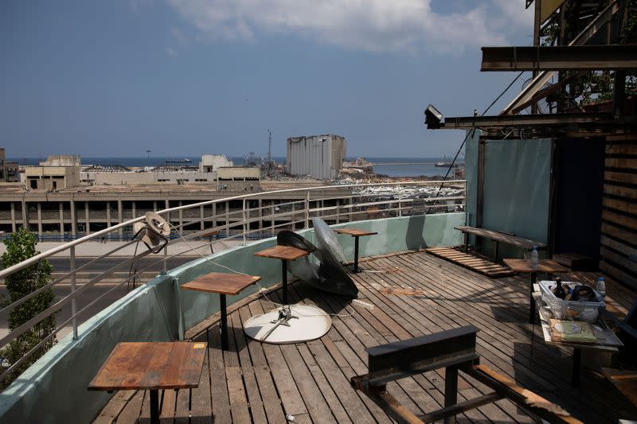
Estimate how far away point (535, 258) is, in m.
5.586
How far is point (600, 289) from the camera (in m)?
4.543
